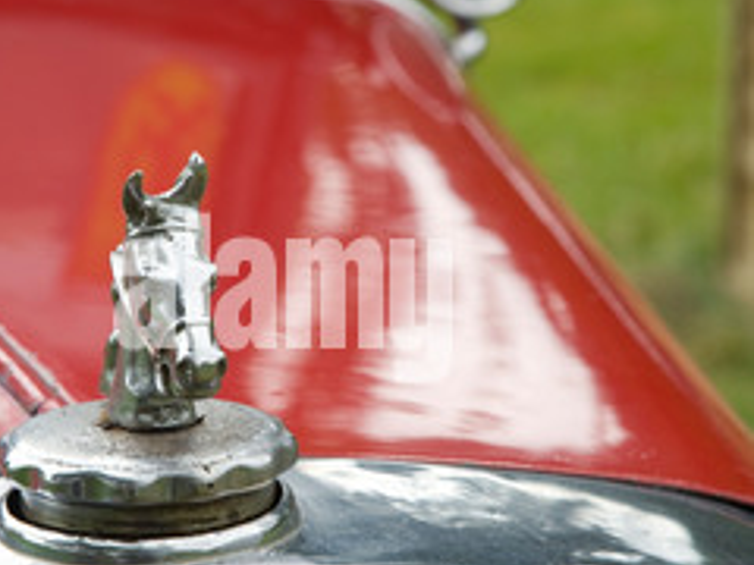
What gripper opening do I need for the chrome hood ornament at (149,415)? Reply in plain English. It's about 7.6 cm across.
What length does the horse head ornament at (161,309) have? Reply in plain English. It measures roughly 7.3 cm.
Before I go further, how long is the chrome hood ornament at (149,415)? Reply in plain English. It's about 10.9 cm long.
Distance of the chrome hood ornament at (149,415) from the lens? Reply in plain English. 97.4 cm.
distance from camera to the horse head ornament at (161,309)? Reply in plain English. 97.2 cm from the camera.
